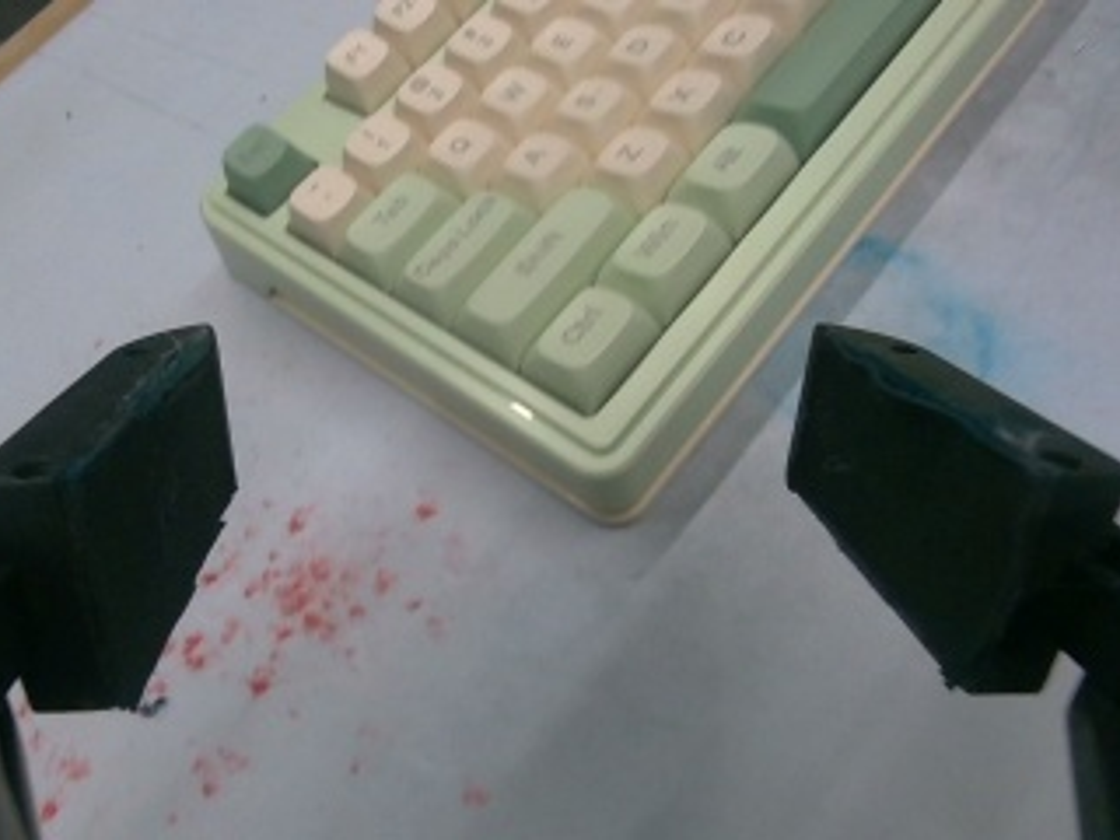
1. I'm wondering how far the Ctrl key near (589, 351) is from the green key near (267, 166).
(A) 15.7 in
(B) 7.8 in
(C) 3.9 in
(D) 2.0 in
C
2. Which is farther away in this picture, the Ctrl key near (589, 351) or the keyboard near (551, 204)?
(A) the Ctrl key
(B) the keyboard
B
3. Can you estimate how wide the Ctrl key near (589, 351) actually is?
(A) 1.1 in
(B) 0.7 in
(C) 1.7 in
B
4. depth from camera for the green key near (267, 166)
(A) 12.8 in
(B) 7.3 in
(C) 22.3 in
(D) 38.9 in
B
